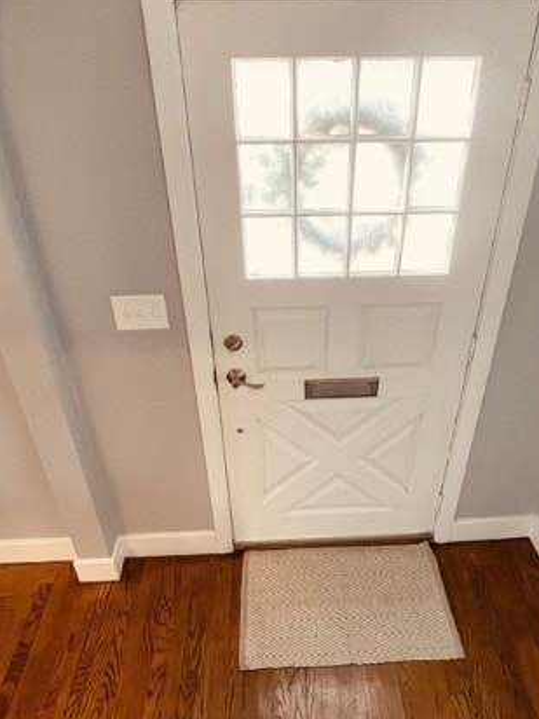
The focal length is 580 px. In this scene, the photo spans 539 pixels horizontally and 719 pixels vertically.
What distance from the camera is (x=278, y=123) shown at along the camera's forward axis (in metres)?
1.60

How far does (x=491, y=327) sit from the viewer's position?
74.9 inches

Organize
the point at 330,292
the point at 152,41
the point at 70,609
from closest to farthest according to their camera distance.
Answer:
the point at 152,41, the point at 330,292, the point at 70,609

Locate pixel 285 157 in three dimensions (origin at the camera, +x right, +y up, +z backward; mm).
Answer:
(50, 557, -1644)

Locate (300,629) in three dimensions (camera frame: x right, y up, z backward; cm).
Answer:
(12, -103, -216)

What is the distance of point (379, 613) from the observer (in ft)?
7.19

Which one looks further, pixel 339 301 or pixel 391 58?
pixel 339 301

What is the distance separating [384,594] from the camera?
2.27 meters

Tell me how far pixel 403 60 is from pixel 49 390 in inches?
56.2

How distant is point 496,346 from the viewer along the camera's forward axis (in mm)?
1956

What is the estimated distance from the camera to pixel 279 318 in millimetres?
1901

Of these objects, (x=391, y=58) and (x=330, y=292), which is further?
(x=330, y=292)

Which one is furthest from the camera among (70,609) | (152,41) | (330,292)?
(70,609)

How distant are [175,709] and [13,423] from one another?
1.15 m

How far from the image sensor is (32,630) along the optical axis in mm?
2237

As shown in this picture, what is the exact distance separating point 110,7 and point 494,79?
3.21 feet

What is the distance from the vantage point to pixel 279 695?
196 centimetres

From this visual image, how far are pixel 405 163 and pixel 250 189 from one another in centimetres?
45

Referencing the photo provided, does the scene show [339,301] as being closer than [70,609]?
Yes

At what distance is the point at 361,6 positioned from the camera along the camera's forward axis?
1.45 m

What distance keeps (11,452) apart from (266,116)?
60.1 inches

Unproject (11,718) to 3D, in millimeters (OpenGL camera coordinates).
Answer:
(-865, -1213, -1962)

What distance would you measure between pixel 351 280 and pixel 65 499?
1317 mm
